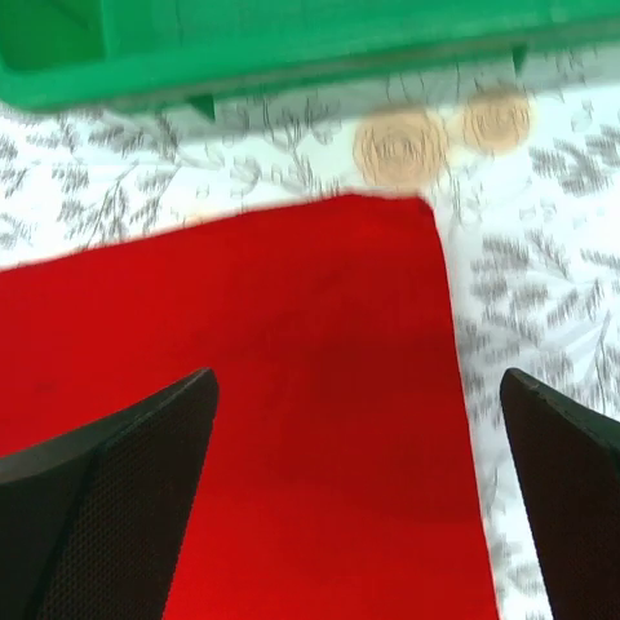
Need the left-right offset of the red cloth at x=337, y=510 wrt the fingertips. Answer in centimeters.
Answer:
1.0 cm to the left
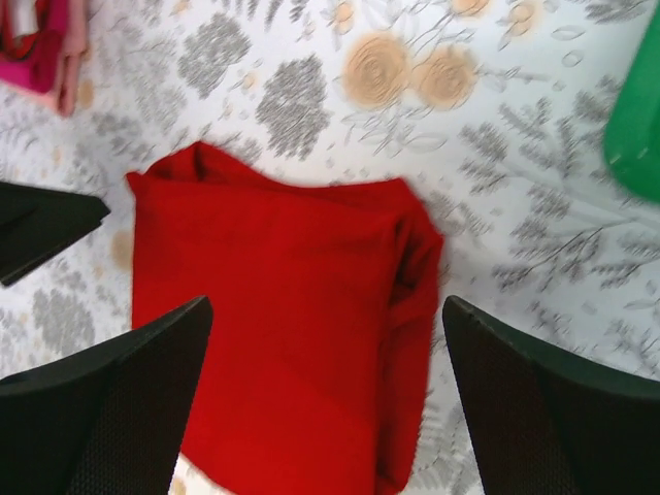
Need the left-right offset of the red cloth at x=317, y=277 wrt the fingertips. Answer in centimeters.
Answer:
0.6 cm to the left
